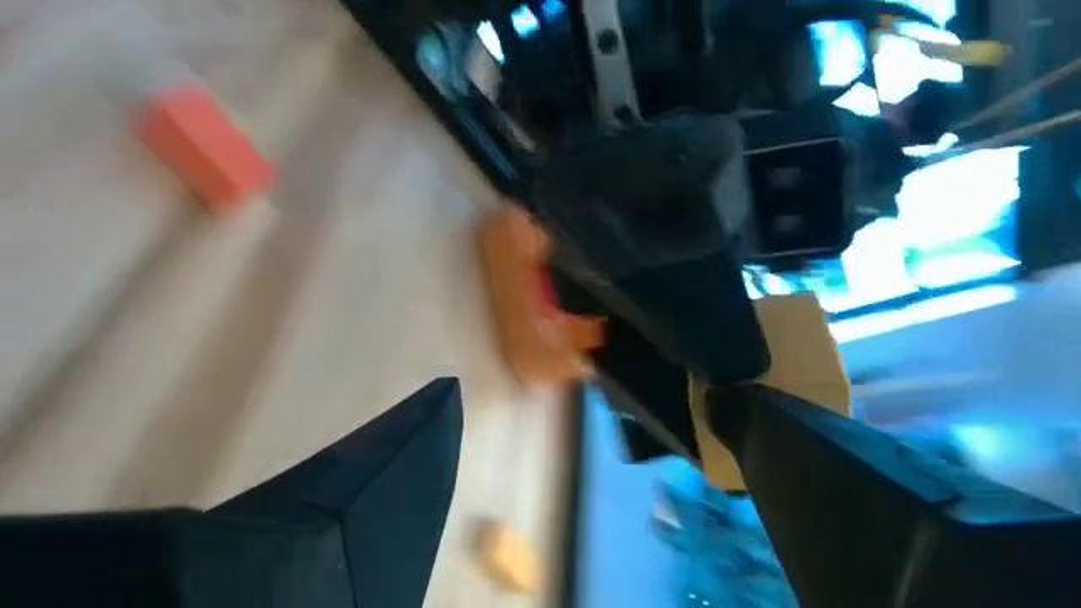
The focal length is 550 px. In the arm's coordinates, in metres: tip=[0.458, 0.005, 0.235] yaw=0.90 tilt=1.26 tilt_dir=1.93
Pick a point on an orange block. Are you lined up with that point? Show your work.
Orange block: pixel (190, 134)
Spot straight below the gripper: (64, 535)
Offset right in the image: about -0.037 m, ignoring height (the point only appears right of the landing spot because of the viewpoint)
Offset up in the image: about 0.181 m
Image right, in the arm's axes = (cos(yaw), sin(yaw)) = (cos(0.90), sin(0.90)) = (0.622, 0.783)
Image up, in the arm's axes = (-sin(yaw), cos(yaw)) = (-0.783, 0.622)
Move = offset right * image right + offset up * image up = -0.037 * (0.622, 0.783) + 0.181 * (-0.783, 0.622) = (-0.165, 0.084) m
Target = tip + move = (0.458, 0.005) + (-0.165, 0.084) = (0.293, 0.089) m
Length of the move = sqrt((-0.165)^2 + 0.084^2) = 0.185 m
Lined up (within 0.02 m)? 0.185 >= 0.02, so no
